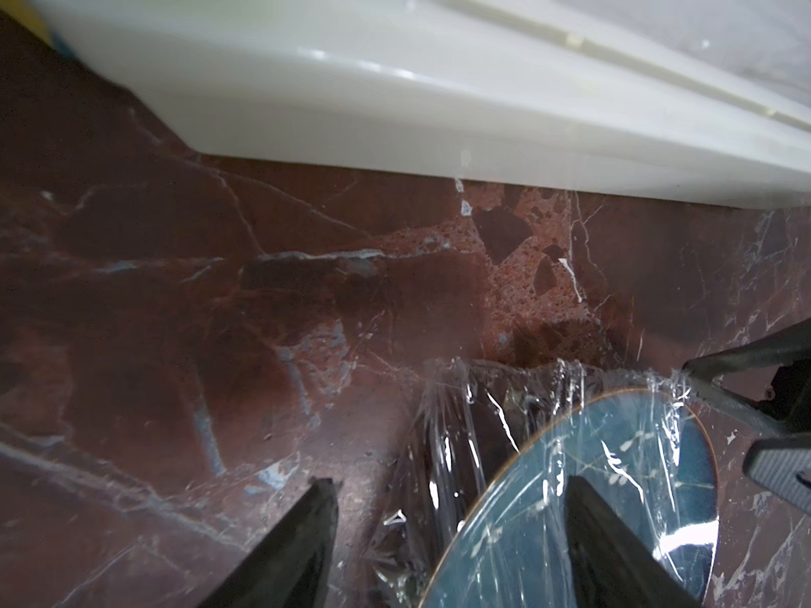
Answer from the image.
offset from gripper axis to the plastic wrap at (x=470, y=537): Right 8 millimeters, down 50 millimeters
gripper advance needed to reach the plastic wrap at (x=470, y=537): 18 millimeters
